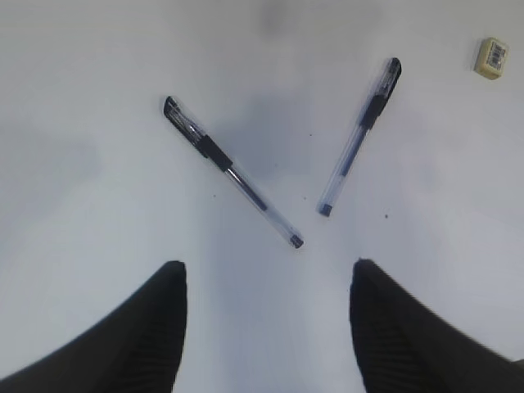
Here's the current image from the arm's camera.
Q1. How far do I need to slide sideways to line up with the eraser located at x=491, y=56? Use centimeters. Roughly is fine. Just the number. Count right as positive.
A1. 20

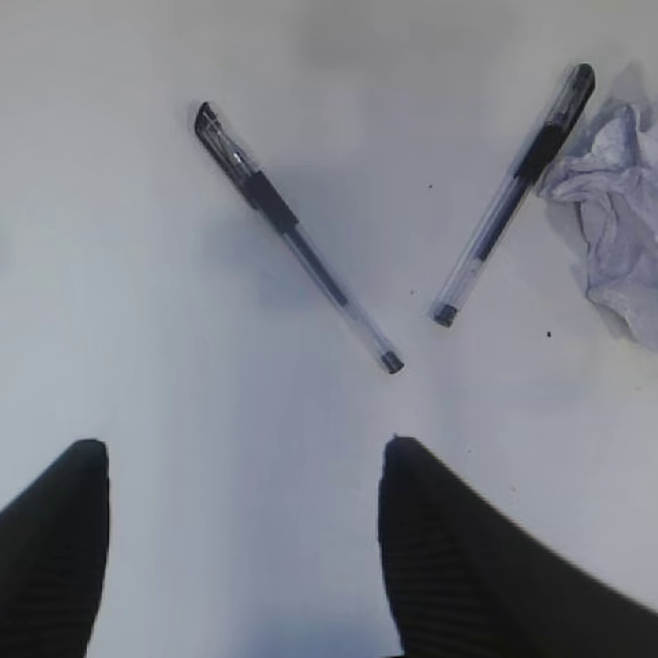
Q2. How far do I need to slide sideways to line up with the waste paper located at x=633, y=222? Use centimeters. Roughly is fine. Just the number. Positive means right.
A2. 18

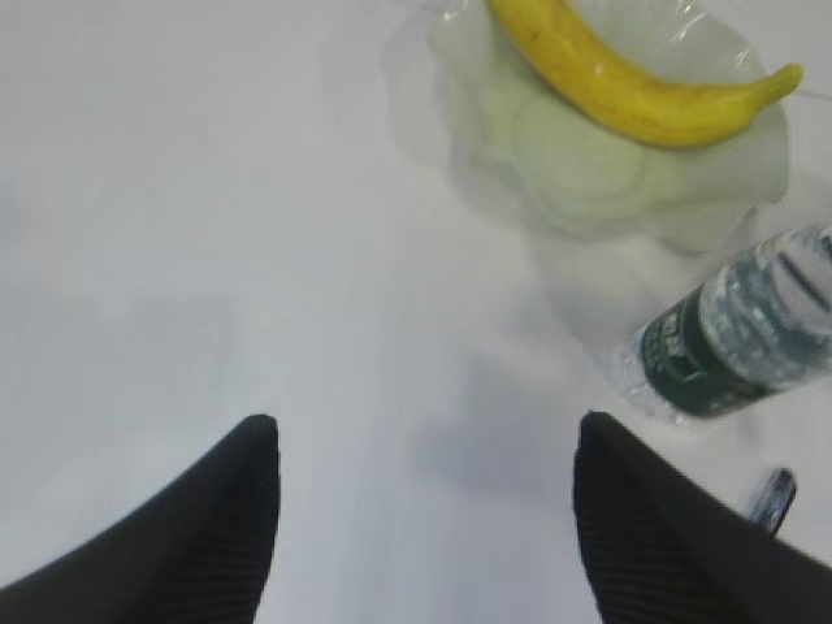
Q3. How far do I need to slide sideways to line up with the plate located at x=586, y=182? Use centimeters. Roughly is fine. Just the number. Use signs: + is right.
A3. 10

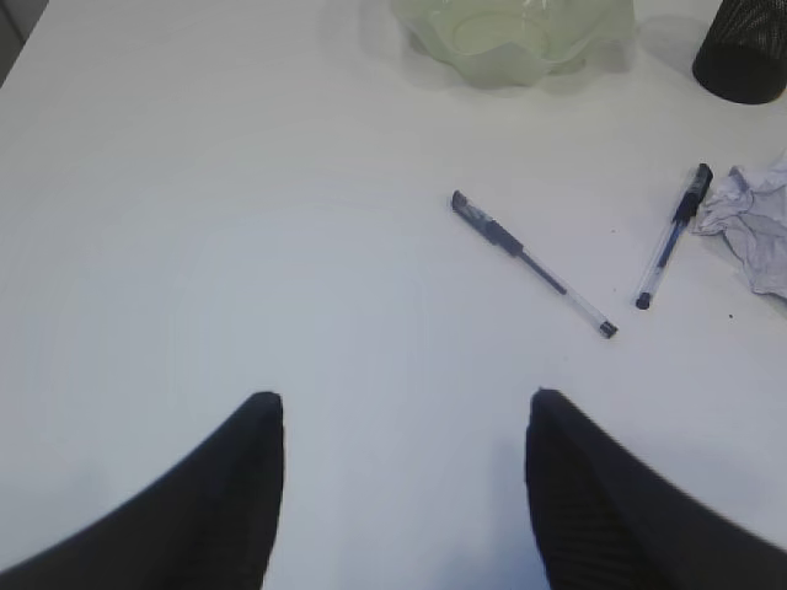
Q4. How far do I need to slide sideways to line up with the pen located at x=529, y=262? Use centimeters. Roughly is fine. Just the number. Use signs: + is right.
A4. 9

